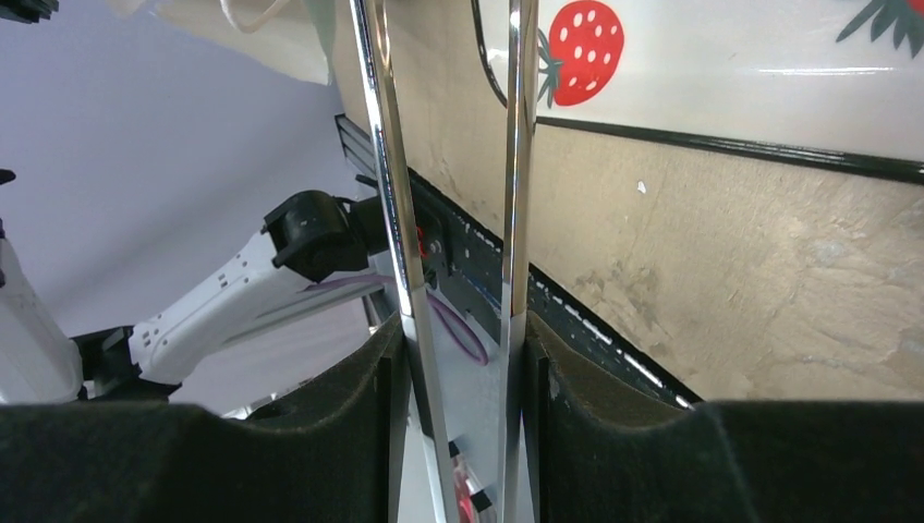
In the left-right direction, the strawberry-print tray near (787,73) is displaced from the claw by 4 in right.
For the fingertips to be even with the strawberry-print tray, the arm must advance 2 in.
